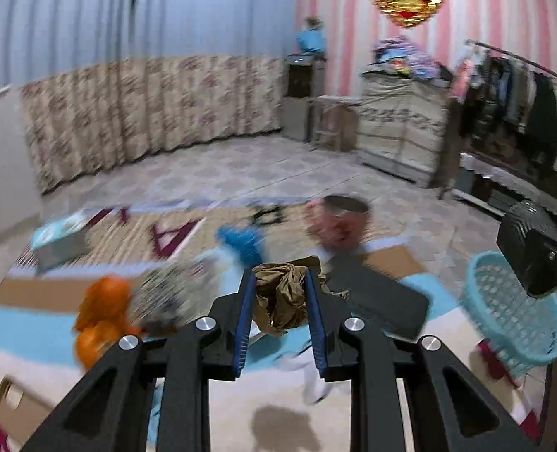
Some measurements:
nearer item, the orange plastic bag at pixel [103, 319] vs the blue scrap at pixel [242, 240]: The orange plastic bag.
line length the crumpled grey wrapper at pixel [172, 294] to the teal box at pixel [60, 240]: 229 millimeters.
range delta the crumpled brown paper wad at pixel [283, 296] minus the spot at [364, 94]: -1837 millimeters.
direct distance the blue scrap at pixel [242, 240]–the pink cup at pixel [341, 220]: 141 millimeters.
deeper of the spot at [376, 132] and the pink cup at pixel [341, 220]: The spot at [376, 132].
